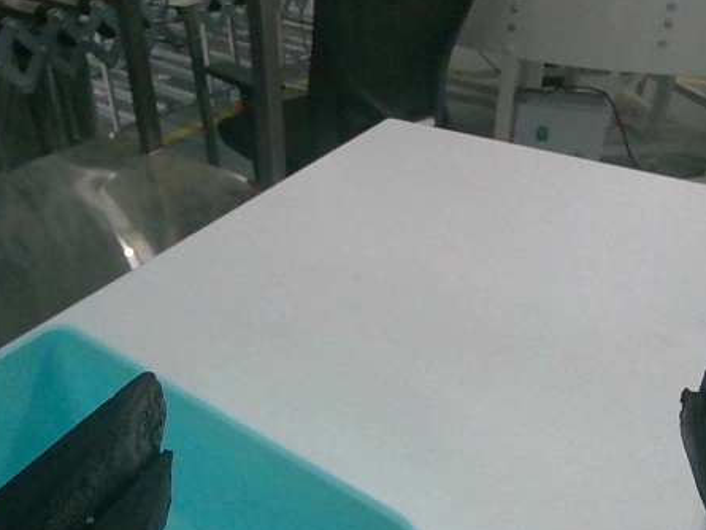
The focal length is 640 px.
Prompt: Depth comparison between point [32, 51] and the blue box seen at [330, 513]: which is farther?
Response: point [32, 51]

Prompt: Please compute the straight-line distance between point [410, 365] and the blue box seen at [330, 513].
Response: 22.5 centimetres

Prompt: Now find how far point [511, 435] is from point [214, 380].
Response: 21.3 centimetres

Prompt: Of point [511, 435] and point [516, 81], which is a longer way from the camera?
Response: point [516, 81]

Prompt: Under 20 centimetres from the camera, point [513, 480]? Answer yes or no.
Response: no

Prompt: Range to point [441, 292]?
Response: 56.0 centimetres

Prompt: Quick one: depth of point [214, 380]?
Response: 47.7 centimetres

